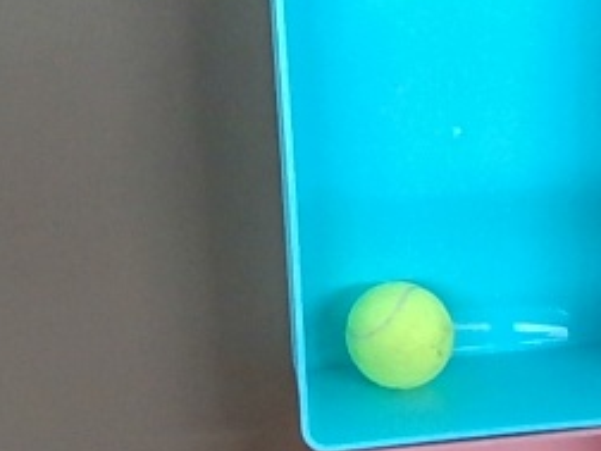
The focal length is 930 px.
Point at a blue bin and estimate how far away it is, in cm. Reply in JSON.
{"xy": [509, 10], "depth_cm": 56.6}
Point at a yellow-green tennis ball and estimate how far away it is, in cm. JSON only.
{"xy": [397, 320], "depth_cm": 57.1}
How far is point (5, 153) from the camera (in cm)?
58.1
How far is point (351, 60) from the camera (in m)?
0.57
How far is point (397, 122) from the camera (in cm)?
58.1
